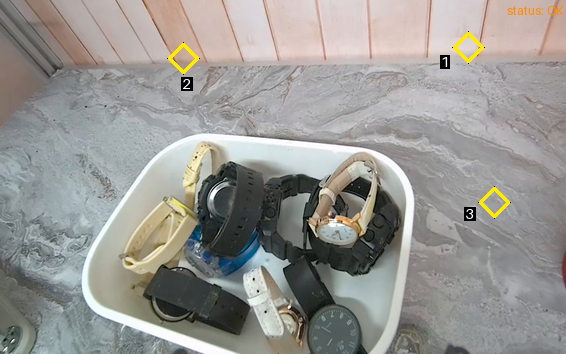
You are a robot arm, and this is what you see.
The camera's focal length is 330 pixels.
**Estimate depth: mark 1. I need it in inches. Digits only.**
15.4

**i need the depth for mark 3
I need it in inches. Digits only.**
10.7

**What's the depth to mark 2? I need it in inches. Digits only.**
22.9

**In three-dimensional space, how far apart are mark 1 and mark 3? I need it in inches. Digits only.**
8.5

